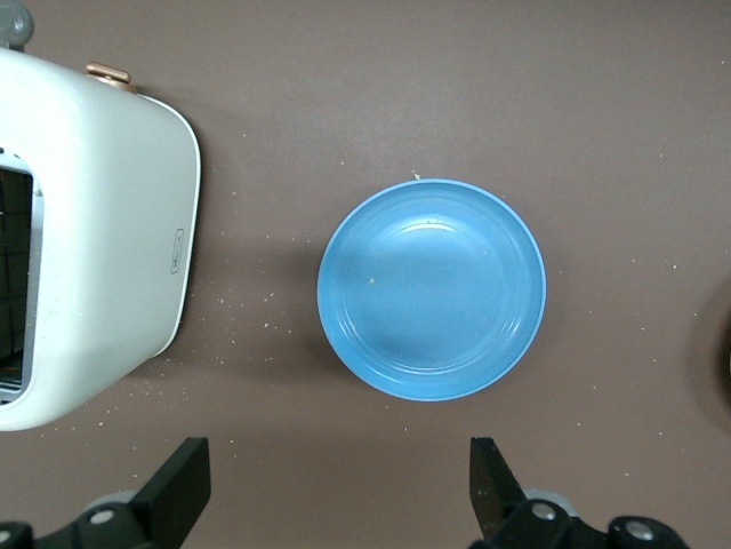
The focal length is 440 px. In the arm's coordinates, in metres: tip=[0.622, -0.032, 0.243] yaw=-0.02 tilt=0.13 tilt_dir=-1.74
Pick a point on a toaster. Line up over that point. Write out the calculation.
Toaster: pixel (99, 160)
Going straight down, the gripper lands at: (363, 289)
Offset right in the image ≈ -0.140 m
Offset up in the image ≈ 0.111 m
Image right, in the arm's axes = (cos(yaw), sin(yaw)) = (cos(-0.02), sin(-0.02)) = (1.000, -0.020)
Image up, in the arm's axes = (-sin(yaw), cos(yaw)) = (0.020, 1.000)
Move = offset right × image right + offset up × image up = -0.140 × (1.000, -0.020) + 0.111 × (0.020, 1.000) = (-0.138, 0.114) m
Goal = tip + move = (0.622, -0.032) + (-0.138, 0.114) = (0.484, 0.082) m
Length of the move = √((-0.138)² + 0.114²) = 0.179 m
Lined up already (within 0.02 m)? 0.179 ≥ 0.02, so no
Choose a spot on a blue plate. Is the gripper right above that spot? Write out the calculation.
Blue plate: pixel (432, 279)
Going straight down, the gripper lands at: (363, 289)
Offset right in the image ≈ 0.062 m
Offset up in the image ≈ 0.008 m
Image right, in the arm's axes = (cos(yaw), sin(yaw)) = (cos(-0.02), sin(-0.02)) = (1.000, -0.020)
Image up, in the arm's axes = (-sin(yaw), cos(yaw)) = (0.020, 1.000)
Move = offset right × image right + offset up × image up = 0.062 × (1.000, -0.020) + 0.008 × (0.020, 1.000) = (0.062, 0.007) m
Goal = tip + move = (0.622, -0.032) + (0.062, 0.007) = (0.684, -0.025) m
Length of the move = √(0.062² + 0.007²) = 0.062 m
Lined up (within 0.02 m)? 0.062 ≥ 0.02, so no
